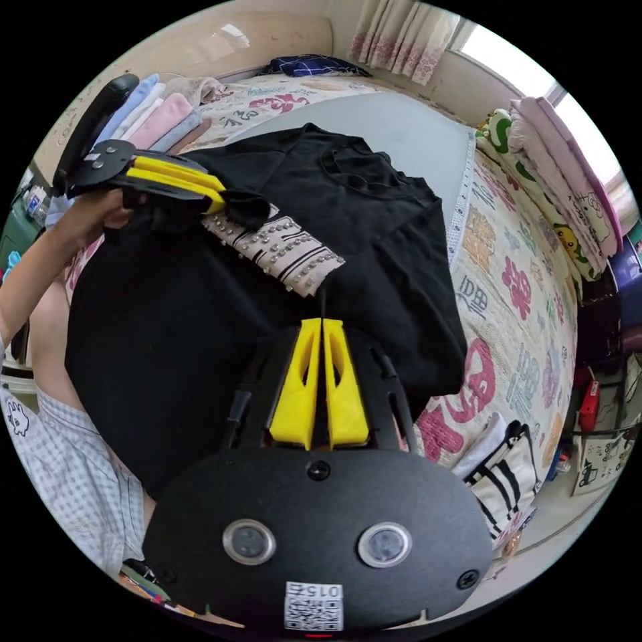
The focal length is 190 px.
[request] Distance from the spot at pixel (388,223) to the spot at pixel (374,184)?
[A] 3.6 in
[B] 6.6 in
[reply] [A]
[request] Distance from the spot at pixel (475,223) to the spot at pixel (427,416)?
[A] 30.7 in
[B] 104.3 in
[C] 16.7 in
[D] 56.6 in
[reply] [C]
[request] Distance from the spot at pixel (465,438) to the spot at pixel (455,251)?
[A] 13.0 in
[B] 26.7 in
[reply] [A]
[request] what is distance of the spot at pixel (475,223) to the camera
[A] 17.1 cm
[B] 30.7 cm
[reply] [B]
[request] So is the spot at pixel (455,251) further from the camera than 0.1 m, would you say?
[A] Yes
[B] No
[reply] [A]
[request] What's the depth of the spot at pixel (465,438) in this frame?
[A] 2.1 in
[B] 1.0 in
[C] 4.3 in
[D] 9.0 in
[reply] [D]
